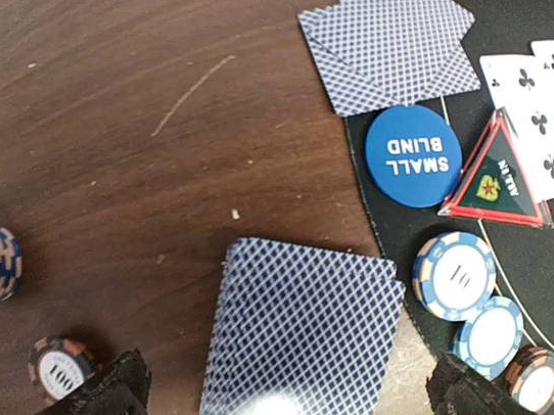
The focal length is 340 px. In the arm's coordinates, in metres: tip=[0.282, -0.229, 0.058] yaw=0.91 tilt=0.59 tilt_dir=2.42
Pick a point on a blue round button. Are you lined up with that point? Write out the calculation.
Blue round button: at (413, 152)
Spot straight below the gripper: (284, 347)
Error right in the picture ≈ 0.059 m
Error up in the picture ≈ 0.082 m
Picture right, in the arm's axes = (cos(yaw), sin(yaw)) = (cos(0.91), sin(0.91)) = (0.614, 0.790)
Picture up, in the arm's axes = (-sin(yaw), cos(yaw)) = (-0.790, 0.614)
Move = error right × picture right + error up × picture up = 0.059 × (0.614, 0.790) + 0.082 × (-0.790, 0.614) = (-0.029, 0.097) m
New position = tip + move = (0.282, -0.229) + (-0.029, 0.097) = (0.253, -0.132) m
Length of the move = √((-0.029)² + 0.097²) = 0.101 m
Lined up (within 0.02 m)? 0.101 ≥ 0.02, so no
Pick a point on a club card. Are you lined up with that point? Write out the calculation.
Club card: at (515, 77)
Spot straight below the gripper: (284, 347)
Error right in the picture ≈ 0.134 m
Error up in the picture ≈ 0.133 m
Picture right, in the arm's axes = (cos(yaw), sin(yaw)) = (cos(0.91), sin(0.91)) = (0.614, 0.790)
Picture up, in the arm's axes = (-sin(yaw), cos(yaw)) = (-0.790, 0.614)
Move = error right × picture right + error up × picture up = 0.134 × (0.614, 0.790) + 0.133 × (-0.790, 0.614) = (-0.023, 0.188) m
New position = tip + move = (0.282, -0.229) + (-0.023, 0.188) = (0.259, -0.041) m
Length of the move = √((-0.023)² + 0.188²) = 0.189 m
Lined up (within 0.02 m)? 0.189 ≥ 0.02, so no
